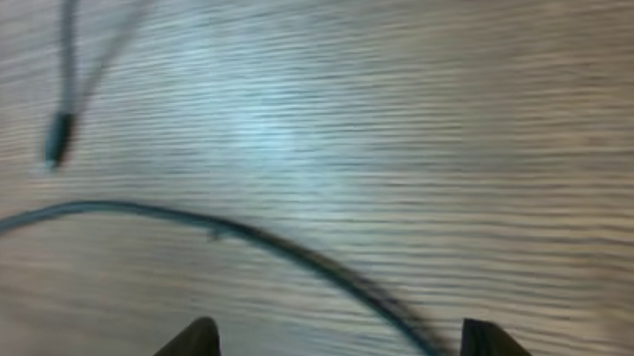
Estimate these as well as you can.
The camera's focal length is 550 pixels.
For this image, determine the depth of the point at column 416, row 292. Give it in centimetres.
16.7 cm

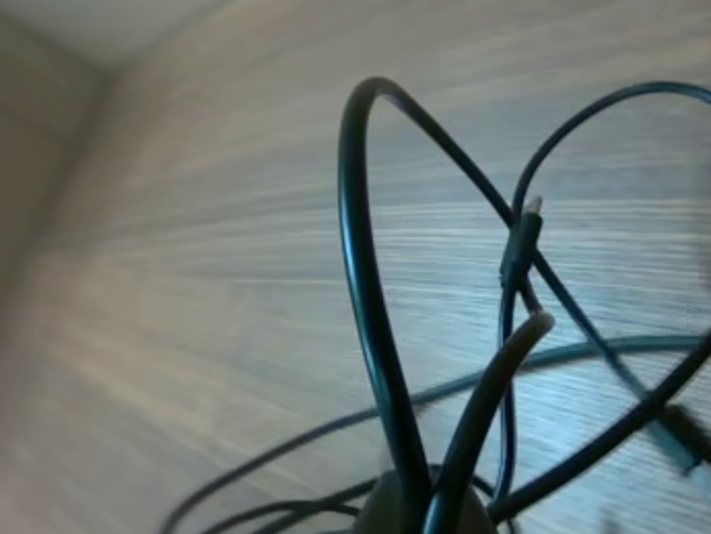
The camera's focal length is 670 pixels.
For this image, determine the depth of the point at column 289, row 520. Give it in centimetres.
31.4 cm

